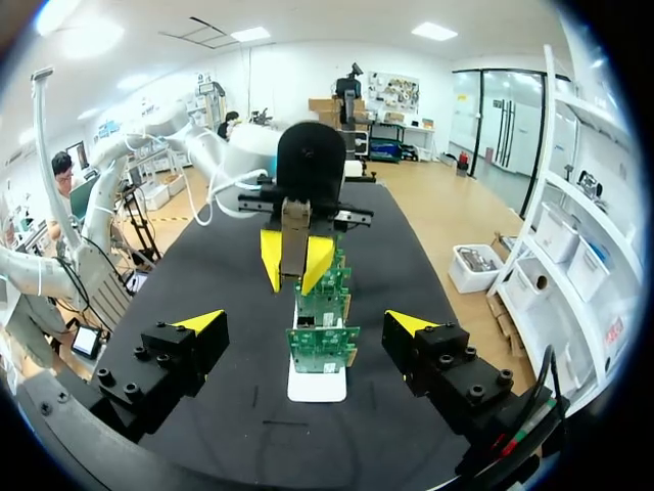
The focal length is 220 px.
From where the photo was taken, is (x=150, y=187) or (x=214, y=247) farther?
(x=150, y=187)

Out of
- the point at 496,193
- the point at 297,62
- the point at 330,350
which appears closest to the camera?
the point at 330,350

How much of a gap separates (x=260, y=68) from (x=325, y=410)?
4.650 meters

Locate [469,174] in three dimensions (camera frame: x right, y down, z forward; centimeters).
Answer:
(307.5, -130.0, 335.0)

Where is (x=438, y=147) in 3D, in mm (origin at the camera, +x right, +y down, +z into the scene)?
(2746, -2037, 3906)

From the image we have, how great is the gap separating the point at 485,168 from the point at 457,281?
3.311m

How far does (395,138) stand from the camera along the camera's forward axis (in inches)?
149.37

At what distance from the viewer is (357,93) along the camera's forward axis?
2.112 meters

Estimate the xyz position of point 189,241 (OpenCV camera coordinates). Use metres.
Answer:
(-0.359, 0.006, 0.548)

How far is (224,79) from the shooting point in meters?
3.169

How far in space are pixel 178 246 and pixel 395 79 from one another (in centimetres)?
454.0

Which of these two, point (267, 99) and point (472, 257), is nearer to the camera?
point (472, 257)

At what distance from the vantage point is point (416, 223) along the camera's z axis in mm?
1993

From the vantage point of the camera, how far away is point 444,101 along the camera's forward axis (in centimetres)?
326.2

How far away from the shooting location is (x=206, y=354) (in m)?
0.074

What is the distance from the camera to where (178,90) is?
10.479ft

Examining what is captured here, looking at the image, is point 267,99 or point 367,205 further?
point 267,99

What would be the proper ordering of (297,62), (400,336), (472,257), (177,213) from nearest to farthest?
(400,336)
(472,257)
(177,213)
(297,62)

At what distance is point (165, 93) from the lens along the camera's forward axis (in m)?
3.178

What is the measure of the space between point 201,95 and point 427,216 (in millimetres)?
4592

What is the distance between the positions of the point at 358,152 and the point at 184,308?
3699mm

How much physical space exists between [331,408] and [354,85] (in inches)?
106.34

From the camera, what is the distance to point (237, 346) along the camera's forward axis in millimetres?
303
